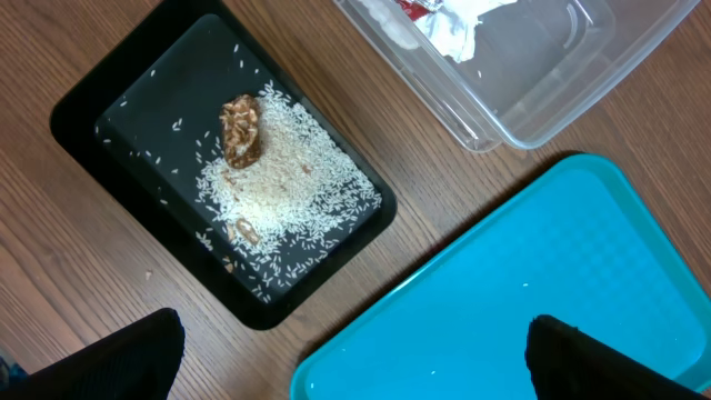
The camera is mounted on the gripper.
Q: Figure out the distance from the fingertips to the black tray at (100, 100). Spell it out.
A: Thirty-seven centimetres
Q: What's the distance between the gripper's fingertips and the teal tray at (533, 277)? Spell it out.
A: Thirty-four centimetres
